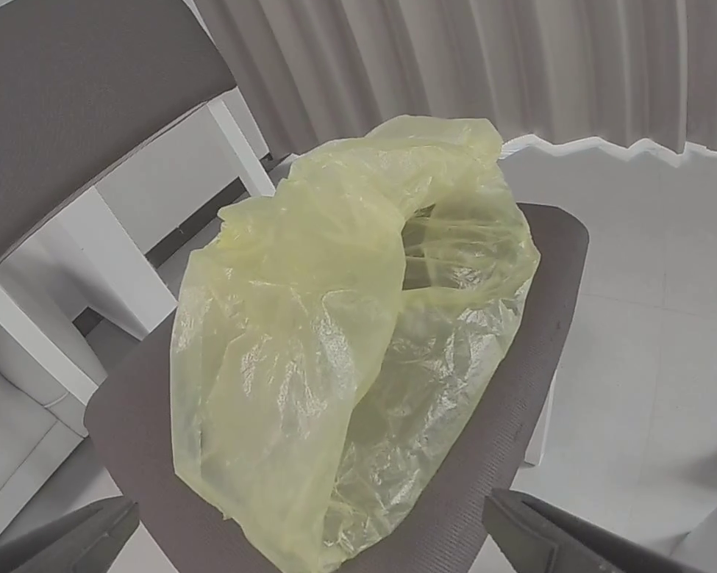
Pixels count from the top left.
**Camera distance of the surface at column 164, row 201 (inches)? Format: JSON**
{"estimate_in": 62.5}

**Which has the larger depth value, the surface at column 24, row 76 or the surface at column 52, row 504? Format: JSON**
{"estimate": "surface at column 52, row 504"}

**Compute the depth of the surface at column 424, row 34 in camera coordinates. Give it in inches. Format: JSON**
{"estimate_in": 49.6}

